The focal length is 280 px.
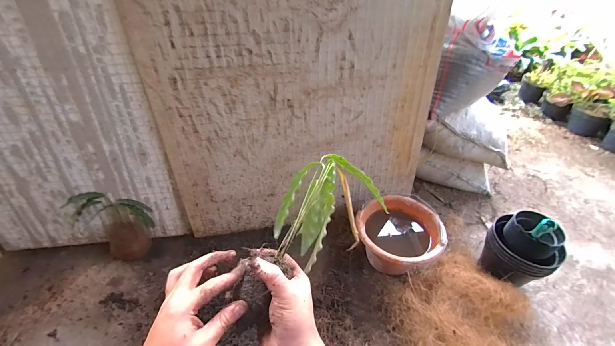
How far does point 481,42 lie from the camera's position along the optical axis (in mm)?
835

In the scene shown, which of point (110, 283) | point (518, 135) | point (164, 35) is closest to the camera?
point (164, 35)

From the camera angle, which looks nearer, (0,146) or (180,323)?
(180,323)

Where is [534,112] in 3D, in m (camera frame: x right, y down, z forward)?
(1.288, -0.341, 1.588)

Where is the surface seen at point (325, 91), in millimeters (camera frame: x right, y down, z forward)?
(49, -227, 779)

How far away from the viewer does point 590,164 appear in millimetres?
1266

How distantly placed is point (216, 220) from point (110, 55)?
0.550m

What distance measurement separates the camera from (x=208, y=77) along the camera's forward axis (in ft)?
2.305

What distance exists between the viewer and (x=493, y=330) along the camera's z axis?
2.304 feet

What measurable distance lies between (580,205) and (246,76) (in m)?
1.331

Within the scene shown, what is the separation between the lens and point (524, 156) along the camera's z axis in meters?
1.323

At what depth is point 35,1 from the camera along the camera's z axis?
582 mm

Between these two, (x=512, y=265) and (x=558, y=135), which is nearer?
(x=512, y=265)

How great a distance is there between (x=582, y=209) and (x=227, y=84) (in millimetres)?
1361

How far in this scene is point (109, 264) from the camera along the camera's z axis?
90.1 cm

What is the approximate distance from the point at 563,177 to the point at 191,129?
1.495 metres

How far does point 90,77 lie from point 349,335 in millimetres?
918

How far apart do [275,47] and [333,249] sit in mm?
620

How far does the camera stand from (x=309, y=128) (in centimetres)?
84.1

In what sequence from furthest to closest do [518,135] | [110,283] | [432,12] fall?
1. [518,135]
2. [110,283]
3. [432,12]

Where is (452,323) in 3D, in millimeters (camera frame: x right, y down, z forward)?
(334, 345, 644)

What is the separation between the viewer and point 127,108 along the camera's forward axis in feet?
2.395
